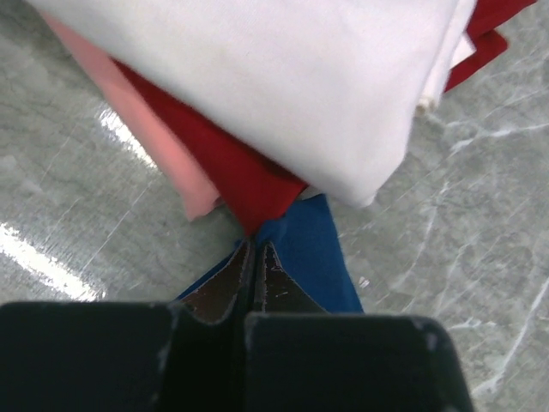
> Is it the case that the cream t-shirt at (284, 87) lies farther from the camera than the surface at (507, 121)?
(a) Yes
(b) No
(b)
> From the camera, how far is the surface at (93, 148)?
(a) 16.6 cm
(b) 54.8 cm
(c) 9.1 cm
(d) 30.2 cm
(a)
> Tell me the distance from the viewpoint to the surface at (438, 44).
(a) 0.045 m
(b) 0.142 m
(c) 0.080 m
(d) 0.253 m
(b)
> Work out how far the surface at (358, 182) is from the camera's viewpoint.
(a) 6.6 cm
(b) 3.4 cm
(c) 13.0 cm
(c)
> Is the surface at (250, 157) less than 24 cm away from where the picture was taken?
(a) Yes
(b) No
(a)
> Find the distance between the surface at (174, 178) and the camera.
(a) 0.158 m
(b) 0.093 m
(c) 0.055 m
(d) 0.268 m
(a)
